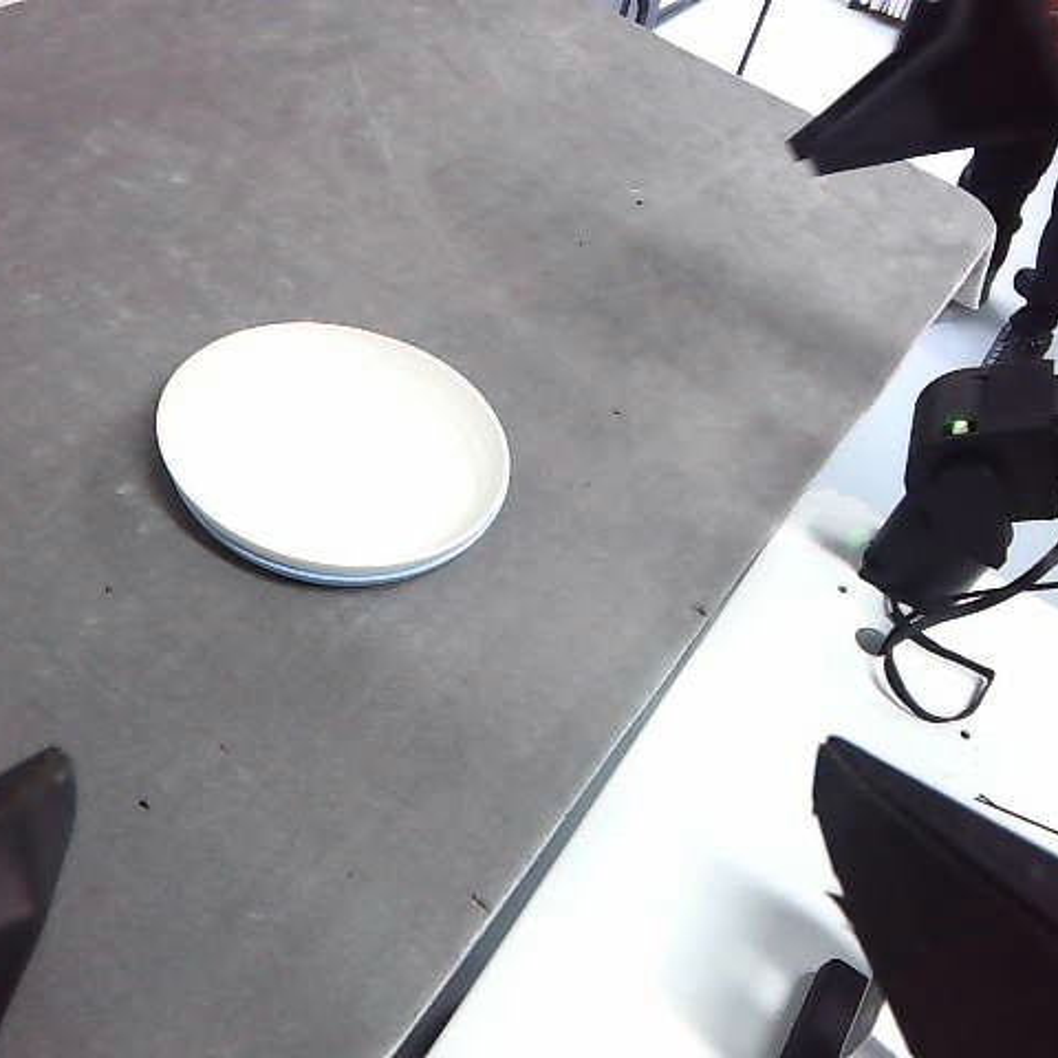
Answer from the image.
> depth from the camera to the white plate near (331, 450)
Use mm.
That's 601 millimetres.
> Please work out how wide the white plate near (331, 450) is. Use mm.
That'd be about 200 millimetres.
